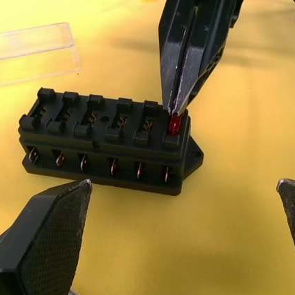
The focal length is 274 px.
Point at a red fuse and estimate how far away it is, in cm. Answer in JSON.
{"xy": [174, 125], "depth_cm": 13.7}
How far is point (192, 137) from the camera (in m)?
0.16
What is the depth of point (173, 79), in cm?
12.7
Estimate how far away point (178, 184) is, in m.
0.15
